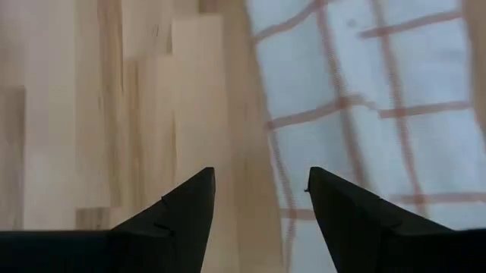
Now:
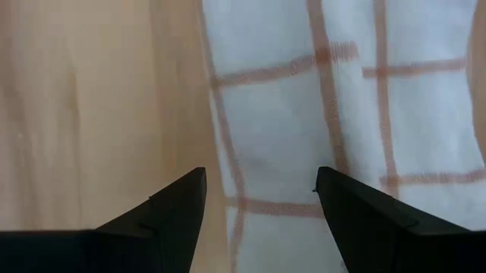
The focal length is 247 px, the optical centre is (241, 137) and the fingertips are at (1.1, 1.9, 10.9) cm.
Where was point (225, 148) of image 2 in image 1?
[278, 172]
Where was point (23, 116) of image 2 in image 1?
[140, 150]
